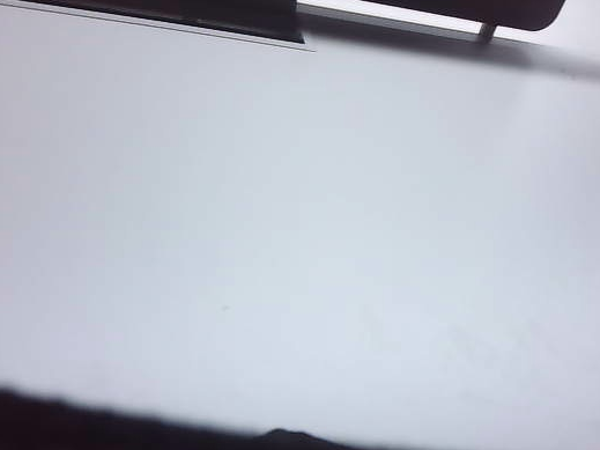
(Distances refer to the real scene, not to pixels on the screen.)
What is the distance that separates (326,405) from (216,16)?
22.68 inches

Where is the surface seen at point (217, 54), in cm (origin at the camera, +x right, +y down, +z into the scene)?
(-9.6, -20.1, 63.8)

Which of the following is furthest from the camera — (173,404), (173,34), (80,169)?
(173,34)

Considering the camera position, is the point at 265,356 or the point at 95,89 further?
the point at 95,89

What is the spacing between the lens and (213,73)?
0.597 metres

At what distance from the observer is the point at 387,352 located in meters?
0.334

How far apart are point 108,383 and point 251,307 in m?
0.096

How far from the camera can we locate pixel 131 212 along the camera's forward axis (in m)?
0.398

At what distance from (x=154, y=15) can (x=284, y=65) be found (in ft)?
0.584

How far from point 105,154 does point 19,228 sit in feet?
0.342

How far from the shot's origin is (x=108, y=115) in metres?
0.494

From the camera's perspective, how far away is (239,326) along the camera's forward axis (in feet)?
1.088

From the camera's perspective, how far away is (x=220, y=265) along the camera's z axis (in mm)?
370

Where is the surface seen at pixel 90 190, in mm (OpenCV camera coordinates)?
(-157, -26, 409)

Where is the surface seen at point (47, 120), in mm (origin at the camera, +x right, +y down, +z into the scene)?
(-215, -89, 471)

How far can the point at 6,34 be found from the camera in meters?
0.580

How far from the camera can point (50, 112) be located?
0.481 metres

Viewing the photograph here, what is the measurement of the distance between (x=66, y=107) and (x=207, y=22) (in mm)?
270

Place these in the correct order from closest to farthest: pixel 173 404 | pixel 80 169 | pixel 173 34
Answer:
pixel 173 404
pixel 80 169
pixel 173 34

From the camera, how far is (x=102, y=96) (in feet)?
1.699

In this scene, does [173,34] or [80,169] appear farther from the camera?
[173,34]

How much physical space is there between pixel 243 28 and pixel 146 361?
1.711 feet

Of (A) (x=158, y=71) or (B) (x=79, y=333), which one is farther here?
(A) (x=158, y=71)
